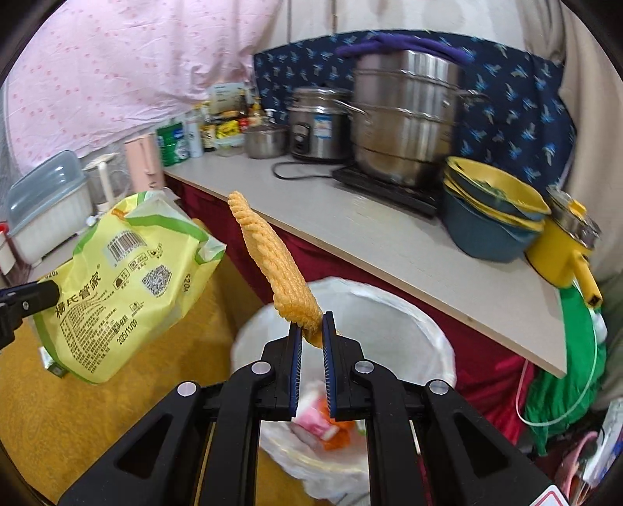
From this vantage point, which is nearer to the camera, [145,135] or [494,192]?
[494,192]

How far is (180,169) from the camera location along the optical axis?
0.79 meters

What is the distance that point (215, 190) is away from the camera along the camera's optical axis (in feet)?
1.95

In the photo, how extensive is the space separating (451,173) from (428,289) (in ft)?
0.77

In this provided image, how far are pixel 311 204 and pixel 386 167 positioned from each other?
0.616 feet

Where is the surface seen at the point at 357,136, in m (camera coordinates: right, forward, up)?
(0.101, 0.496, 0.287)

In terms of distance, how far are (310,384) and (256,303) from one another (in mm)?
414

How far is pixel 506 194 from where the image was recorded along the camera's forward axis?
0.40 m

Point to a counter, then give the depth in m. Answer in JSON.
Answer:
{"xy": [390, 232], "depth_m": 0.433}

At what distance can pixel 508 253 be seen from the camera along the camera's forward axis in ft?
1.12

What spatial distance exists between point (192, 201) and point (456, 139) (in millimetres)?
911

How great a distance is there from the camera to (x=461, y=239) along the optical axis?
388mm

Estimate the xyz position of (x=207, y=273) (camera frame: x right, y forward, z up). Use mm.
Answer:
(-65, 139, -7)

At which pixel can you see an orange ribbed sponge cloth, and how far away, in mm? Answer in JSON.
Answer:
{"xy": [272, 256], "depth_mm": 121}

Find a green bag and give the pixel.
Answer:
[579, 363]

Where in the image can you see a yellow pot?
(564, 249)

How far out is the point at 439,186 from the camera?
0.50 metres

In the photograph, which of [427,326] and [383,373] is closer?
[383,373]

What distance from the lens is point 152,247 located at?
5.36 inches

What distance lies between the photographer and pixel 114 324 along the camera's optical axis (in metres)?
0.10

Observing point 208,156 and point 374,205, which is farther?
point 208,156

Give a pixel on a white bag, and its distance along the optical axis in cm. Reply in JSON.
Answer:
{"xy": [390, 311], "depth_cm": 32.5}

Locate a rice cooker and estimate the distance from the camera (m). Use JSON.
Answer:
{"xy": [315, 124], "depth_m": 0.652}
